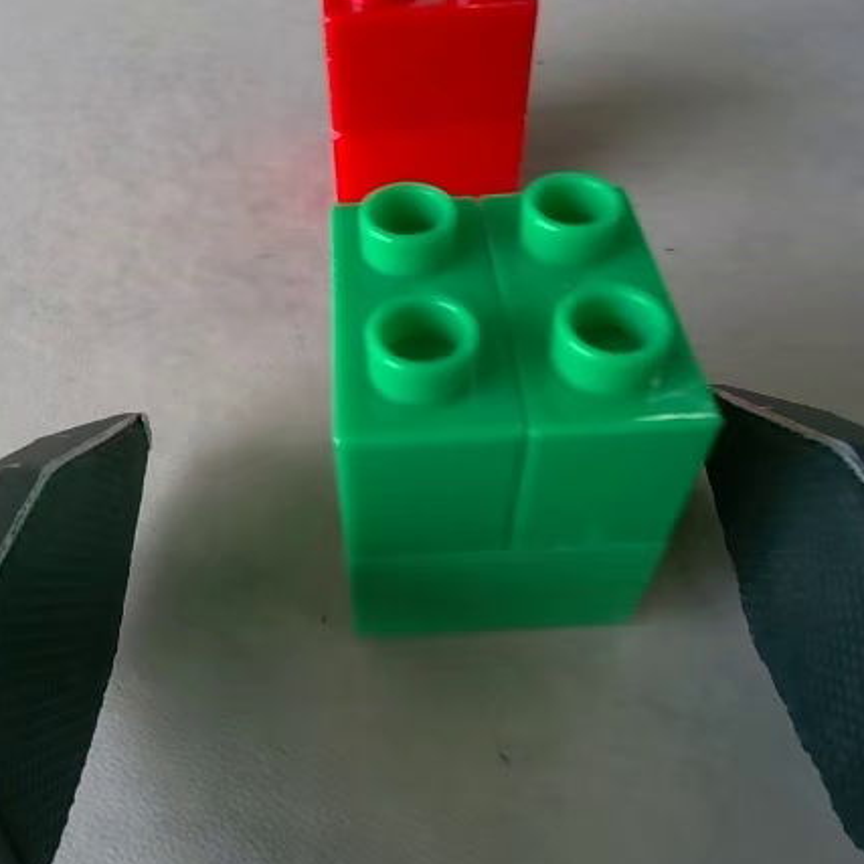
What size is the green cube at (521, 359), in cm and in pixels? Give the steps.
Physical span ≈ 4.7 cm
Opposite edges: (512, 197), (538, 624)
Span in pixels = √((538 - 512)² + (624 - 197)²) = 428 px
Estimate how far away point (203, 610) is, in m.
0.093
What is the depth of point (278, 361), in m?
0.119
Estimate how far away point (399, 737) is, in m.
0.083
